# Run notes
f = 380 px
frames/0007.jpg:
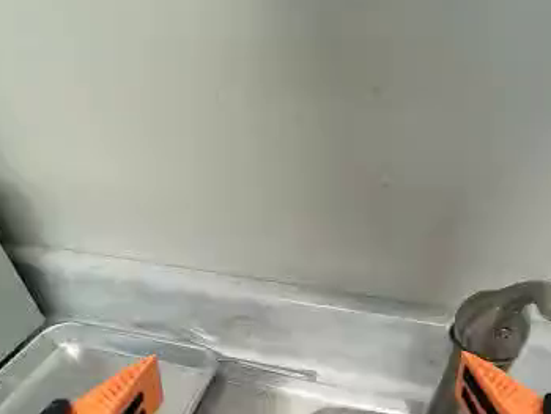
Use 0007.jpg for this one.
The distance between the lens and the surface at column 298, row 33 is 306 mm.
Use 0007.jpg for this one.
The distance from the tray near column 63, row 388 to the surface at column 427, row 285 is 425 mm.
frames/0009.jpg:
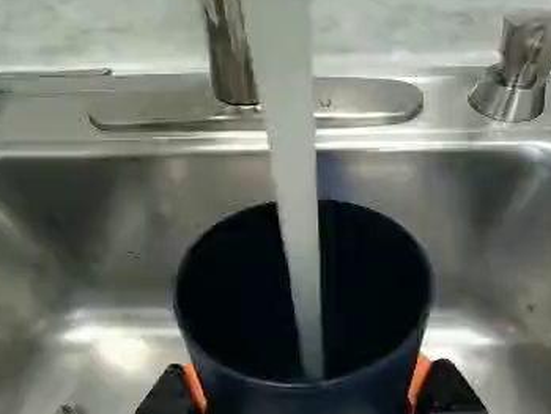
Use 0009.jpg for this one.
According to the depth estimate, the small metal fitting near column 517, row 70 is 270 mm from the camera.
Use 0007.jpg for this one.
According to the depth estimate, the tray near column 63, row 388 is 422 mm from the camera.
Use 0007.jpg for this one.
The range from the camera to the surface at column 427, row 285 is 364 mm.
